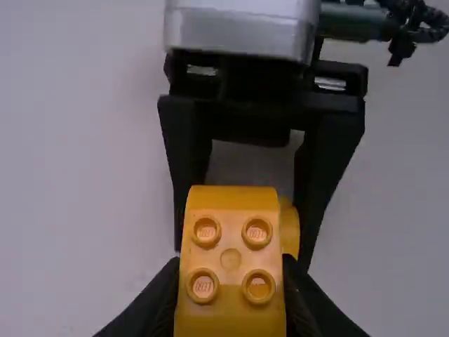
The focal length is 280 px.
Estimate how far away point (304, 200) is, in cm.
13.2
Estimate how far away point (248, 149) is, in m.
0.205
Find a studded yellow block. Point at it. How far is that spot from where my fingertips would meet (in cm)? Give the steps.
Where the fingertips would meet: pixel (231, 270), depth: about 9.5 cm
Studded yellow block: pixel (231, 286), depth: about 8.0 cm
Forward = object depth - fingertip depth = 8.0 - 9.5 = -1.5 cm
Right of the fingertips: about 0.0 cm
Down from the fingertips: about -0.1 cm
Distance = sqrt(forward^2 + right^2 + down^2) = sqrt((-1.5)^2 + 0.0^2 + (-0.1)^2) = 1.5 cm
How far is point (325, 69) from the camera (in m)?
0.130
